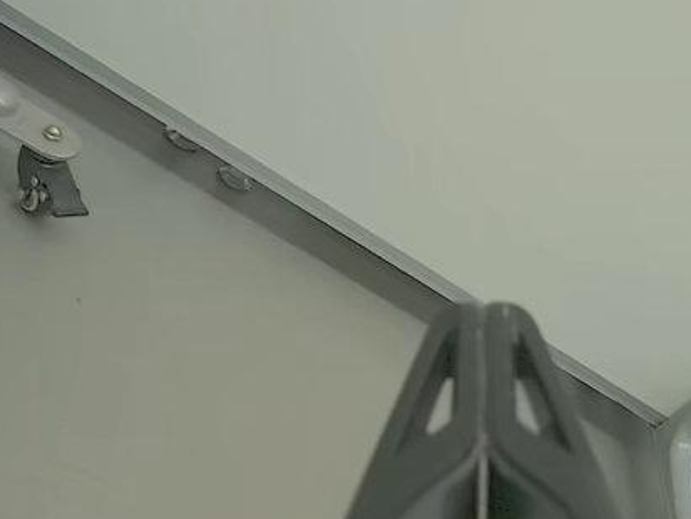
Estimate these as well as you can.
The camera is separated from the spot at pixel 390,246 by eight hundred seventy-five millimetres.
The camera is separated from the spot at pixel 643,101 by seven hundred thirty-two millimetres.
The camera is separated from the spot at pixel 199,402 by seven hundred ten millimetres.
The camera is separated from the spot at pixel 675,272 by eight hundred thirty-two millimetres.
The camera is separated from the spot at pixel 92,159 by eight hundred thirty-five millimetres.
